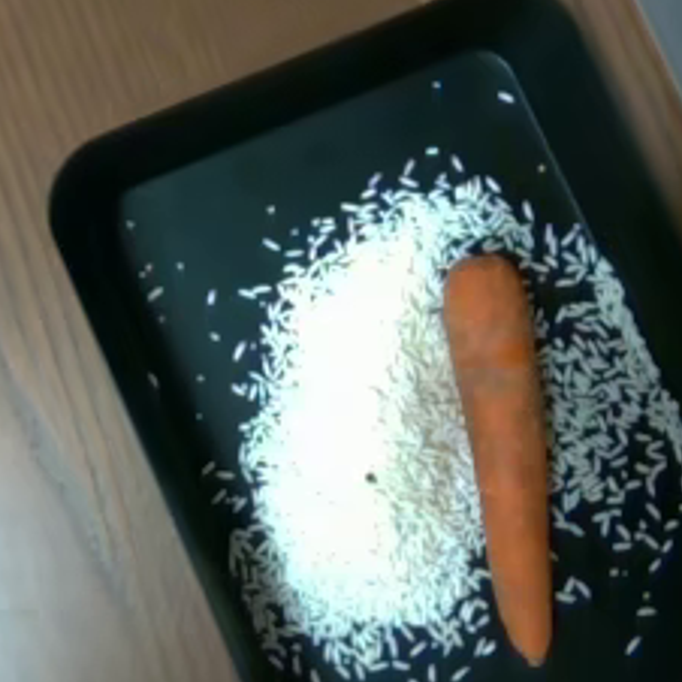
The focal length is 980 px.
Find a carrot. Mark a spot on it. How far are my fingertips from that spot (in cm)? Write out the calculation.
Where the fingertips would meet: at (229, 632), depth ~ 9.5 cm
Carrot: at (490, 318), depth ~ 32.6 cm
Ahead = object depth - fingertip depth = 32.6 - 9.5 = 23.1 cm
Right of the fingertips ~ 8.4 cm
Down from the fingertips ~ -2.3 cm
Straight-line distance = sqrt(ahead**2 + right**2 + down**2) = sqrt(23.1**2 + 8.4**2 + (-2.3)**2) = 24.7 cm
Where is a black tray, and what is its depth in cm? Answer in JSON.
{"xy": [242, 164], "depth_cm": 35.4}
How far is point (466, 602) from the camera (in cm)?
33.7
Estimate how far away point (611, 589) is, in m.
0.340
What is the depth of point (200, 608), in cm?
33.6
